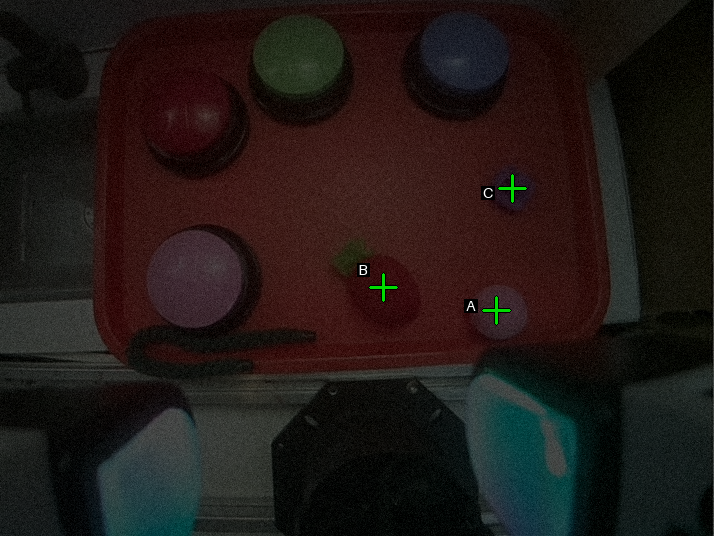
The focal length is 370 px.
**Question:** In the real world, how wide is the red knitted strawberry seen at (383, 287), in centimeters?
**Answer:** approx. 4.3 centimetres

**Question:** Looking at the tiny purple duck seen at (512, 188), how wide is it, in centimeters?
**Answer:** approx. 3.2 centimetres

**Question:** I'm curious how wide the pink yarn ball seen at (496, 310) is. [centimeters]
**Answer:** approx. 4.0 centimetres

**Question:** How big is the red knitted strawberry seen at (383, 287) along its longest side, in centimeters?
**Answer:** approx. 7.1 centimetres

